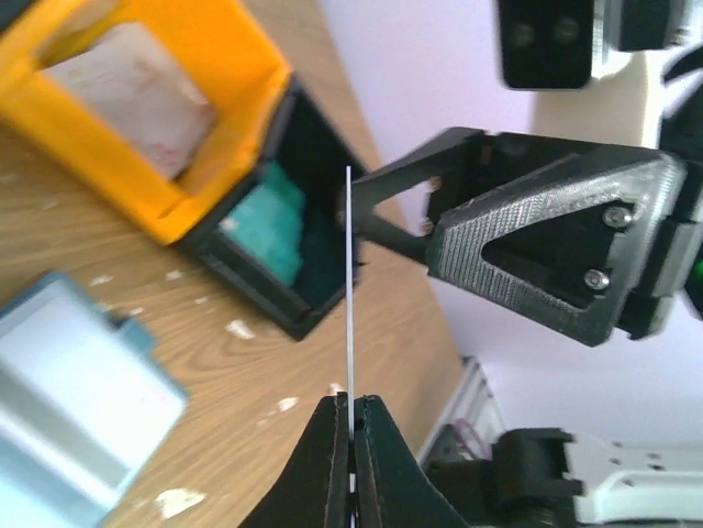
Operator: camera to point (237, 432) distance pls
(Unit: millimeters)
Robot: 288 millimeters
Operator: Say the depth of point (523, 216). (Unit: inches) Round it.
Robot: 5 inches
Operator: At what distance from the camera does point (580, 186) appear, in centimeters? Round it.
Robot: 13 centimeters
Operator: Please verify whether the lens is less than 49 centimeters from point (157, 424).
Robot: yes
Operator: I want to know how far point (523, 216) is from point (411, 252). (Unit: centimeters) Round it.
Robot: 6 centimeters
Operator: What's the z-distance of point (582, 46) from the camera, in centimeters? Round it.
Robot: 15 centimeters
